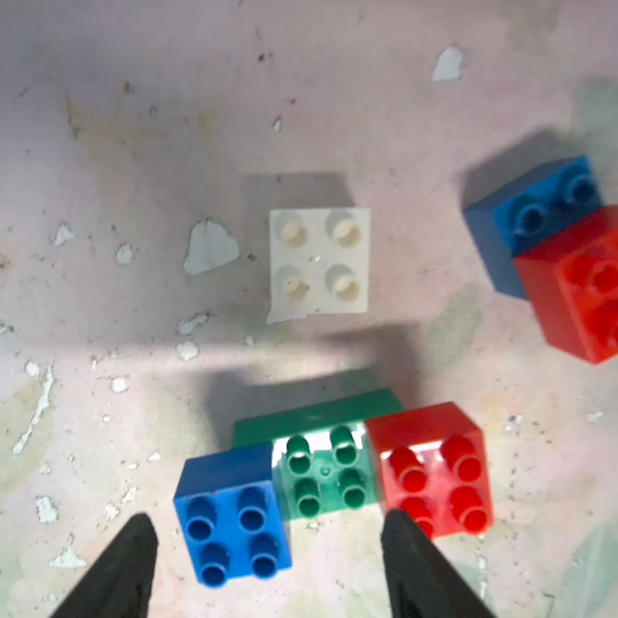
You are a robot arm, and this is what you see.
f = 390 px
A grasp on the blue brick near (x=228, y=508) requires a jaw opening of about 3 cm.
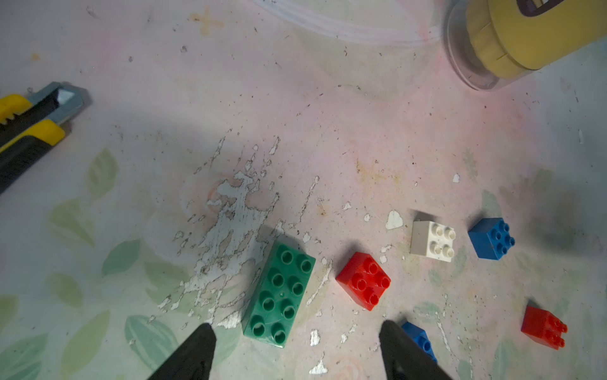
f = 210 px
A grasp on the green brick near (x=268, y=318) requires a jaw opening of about 3 cm.
